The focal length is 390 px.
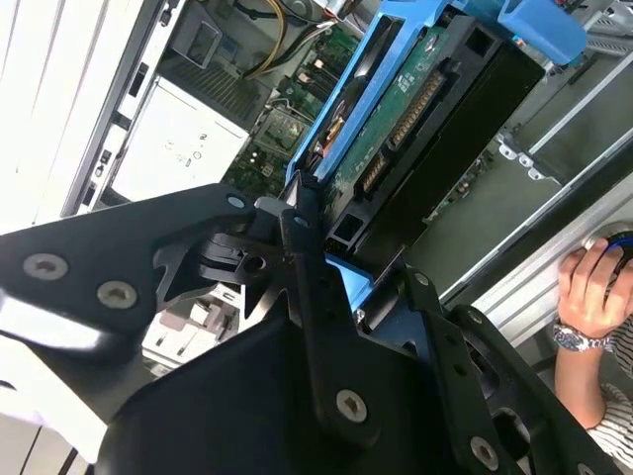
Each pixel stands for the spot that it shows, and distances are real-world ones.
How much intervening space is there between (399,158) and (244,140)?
222 mm

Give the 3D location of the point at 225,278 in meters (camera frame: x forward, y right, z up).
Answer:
(0.107, -0.024, -0.012)

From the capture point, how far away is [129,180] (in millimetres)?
334

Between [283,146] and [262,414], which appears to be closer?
[262,414]

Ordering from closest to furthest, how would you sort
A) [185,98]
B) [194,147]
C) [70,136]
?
[185,98], [194,147], [70,136]

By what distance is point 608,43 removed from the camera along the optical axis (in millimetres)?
341

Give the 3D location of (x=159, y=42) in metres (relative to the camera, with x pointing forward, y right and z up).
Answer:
(0.267, -0.106, 0.133)

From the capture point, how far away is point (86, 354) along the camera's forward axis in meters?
0.064

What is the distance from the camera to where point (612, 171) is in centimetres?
30.2

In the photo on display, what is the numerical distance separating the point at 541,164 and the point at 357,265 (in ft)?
0.876

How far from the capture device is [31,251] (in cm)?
6.7

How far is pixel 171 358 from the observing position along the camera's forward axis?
695 mm

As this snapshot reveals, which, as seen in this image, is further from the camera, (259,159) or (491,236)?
(259,159)

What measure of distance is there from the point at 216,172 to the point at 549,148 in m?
0.284

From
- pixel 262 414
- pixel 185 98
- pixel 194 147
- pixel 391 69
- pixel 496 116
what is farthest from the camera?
pixel 194 147

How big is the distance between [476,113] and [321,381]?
0.081 metres

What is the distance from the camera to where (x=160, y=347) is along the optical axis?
26.86 inches

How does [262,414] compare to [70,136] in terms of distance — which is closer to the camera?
[262,414]

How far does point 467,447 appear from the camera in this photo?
0.068 meters

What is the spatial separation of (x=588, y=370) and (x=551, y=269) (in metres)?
0.200

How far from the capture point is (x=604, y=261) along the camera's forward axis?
1.639 ft

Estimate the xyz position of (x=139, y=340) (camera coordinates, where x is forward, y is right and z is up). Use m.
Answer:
(0.068, -0.030, -0.018)

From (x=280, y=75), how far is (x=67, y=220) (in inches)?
15.29
